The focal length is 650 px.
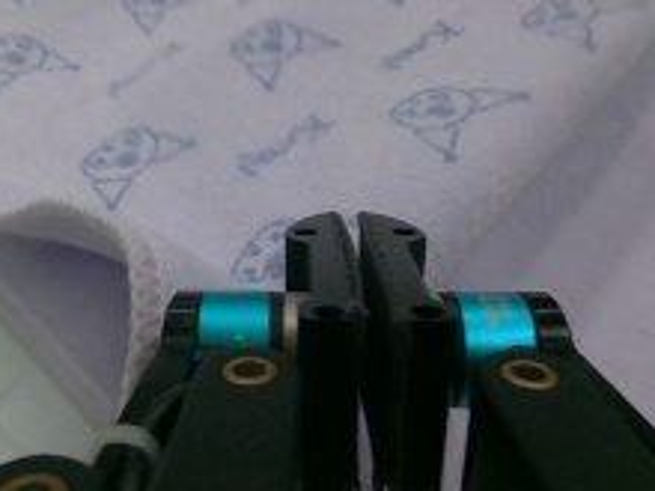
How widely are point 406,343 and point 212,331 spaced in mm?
25

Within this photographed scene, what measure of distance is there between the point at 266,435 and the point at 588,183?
15.5 cm

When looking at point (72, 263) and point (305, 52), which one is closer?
point (72, 263)

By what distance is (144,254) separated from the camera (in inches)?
4.06

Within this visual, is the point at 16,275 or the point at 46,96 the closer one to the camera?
the point at 16,275

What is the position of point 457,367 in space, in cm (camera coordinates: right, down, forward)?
(1.6, 1.5, 8.3)

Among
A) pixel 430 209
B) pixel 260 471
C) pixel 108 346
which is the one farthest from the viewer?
pixel 430 209

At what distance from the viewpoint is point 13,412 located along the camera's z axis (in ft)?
0.46

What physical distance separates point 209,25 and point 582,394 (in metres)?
0.18

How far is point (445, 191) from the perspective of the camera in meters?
0.17

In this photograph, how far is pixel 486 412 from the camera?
7.1 centimetres

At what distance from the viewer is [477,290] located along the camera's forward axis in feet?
0.55

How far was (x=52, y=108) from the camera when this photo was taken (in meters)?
0.18

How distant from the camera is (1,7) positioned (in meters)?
0.20

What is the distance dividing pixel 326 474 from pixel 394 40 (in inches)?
6.22

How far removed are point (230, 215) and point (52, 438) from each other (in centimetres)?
6.8

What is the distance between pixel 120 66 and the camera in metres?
0.20

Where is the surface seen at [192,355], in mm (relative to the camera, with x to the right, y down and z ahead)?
(-17, 14, 82)

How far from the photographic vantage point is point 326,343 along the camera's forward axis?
81mm

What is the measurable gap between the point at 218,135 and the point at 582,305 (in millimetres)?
107

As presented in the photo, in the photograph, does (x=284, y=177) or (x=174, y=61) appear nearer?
(x=284, y=177)

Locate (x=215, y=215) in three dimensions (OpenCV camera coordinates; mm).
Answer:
(-29, -8, 167)

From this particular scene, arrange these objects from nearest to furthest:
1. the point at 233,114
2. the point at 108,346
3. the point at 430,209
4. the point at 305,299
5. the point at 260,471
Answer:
the point at 260,471
the point at 305,299
the point at 108,346
the point at 430,209
the point at 233,114
